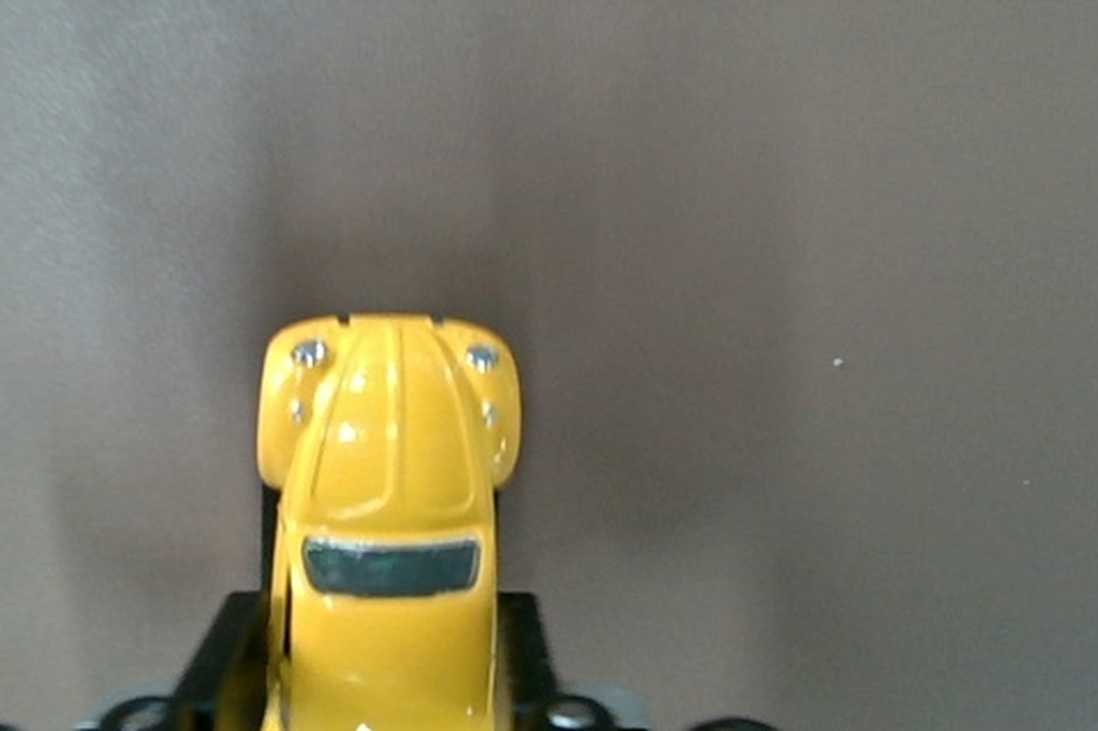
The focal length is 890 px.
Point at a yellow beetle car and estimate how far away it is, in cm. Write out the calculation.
Pixel: (391, 412)
Edges: (272, 578), (495, 578)
Apparent size = 495 − 272 = 223 px
True size ≈ 3.6 cm
Distance from the camera = focal length × true size ÷ apparent size = 890 × 3.6 ÷ 223 = 14.4 cm
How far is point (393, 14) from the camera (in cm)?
16.2
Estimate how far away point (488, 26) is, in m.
0.165
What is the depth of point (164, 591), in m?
0.174
